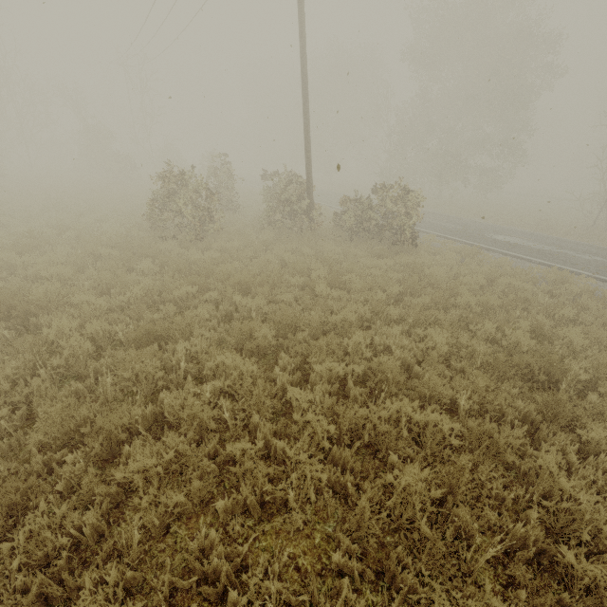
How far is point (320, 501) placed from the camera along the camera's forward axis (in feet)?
11.2

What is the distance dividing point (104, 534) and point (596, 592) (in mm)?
4647

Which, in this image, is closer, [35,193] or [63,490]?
[63,490]

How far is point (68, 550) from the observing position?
117 inches

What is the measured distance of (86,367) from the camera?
509cm

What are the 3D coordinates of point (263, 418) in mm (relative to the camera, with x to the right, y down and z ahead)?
(-578, 1654, 4355)

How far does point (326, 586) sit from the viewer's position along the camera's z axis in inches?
112

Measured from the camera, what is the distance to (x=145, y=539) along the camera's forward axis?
3.06 metres

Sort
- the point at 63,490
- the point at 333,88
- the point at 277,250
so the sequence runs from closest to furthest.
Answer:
the point at 63,490 → the point at 277,250 → the point at 333,88

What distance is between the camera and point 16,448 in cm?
377

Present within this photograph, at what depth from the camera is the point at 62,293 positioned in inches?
267

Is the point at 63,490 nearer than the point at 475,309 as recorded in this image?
Yes

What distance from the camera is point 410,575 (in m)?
2.66

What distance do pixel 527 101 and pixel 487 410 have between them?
27881mm

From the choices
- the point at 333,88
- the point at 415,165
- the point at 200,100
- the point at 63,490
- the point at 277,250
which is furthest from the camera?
the point at 200,100

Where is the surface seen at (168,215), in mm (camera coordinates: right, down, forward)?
(-5020, -3259, 11273)

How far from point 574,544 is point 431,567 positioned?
1.55m

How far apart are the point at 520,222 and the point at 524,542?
24.6m

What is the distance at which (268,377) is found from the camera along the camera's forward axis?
5453 mm

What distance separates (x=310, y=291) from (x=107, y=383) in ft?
16.7

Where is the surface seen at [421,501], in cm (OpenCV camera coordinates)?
(130, 217, 333)

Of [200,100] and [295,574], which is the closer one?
[295,574]
